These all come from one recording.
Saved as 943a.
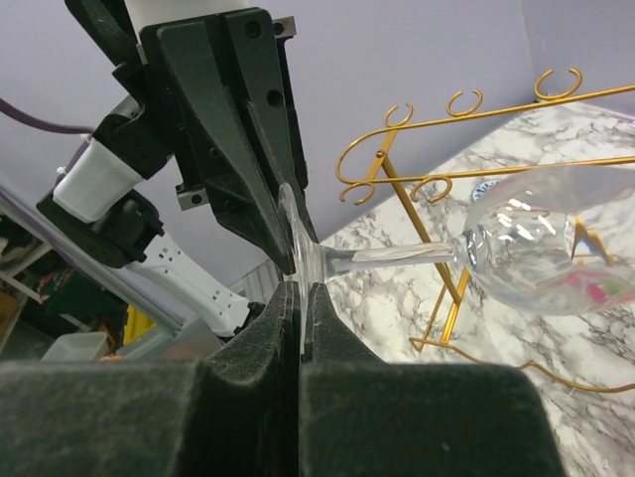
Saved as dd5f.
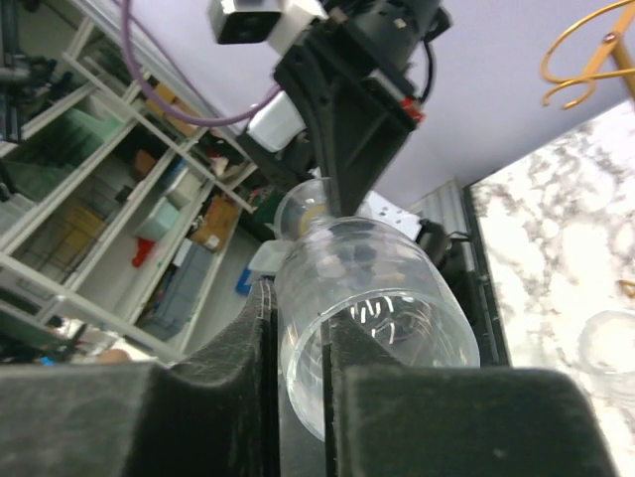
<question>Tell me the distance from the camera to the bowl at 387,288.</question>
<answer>13.6 centimeters.</answer>
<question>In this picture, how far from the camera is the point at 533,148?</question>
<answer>82.1 centimeters.</answer>
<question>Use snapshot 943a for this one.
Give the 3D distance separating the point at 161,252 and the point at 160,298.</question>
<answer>41.7 centimeters.</answer>
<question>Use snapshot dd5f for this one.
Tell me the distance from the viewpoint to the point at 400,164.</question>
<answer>89.2 centimeters.</answer>
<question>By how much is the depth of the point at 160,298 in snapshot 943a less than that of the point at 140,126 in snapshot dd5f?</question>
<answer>165.9 centimeters.</answer>
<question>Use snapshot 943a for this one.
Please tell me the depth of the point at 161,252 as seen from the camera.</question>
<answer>54.3 centimeters.</answer>
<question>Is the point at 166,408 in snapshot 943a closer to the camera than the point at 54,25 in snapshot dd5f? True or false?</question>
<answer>True.</answer>
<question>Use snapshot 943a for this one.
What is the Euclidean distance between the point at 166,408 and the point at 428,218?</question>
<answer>79.6 centimeters.</answer>
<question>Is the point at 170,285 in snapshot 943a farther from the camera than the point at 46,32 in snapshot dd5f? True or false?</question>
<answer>False.</answer>
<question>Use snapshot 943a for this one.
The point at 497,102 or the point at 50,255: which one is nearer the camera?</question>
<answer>The point at 497,102.</answer>
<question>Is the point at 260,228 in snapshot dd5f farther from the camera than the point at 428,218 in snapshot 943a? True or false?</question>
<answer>True.</answer>
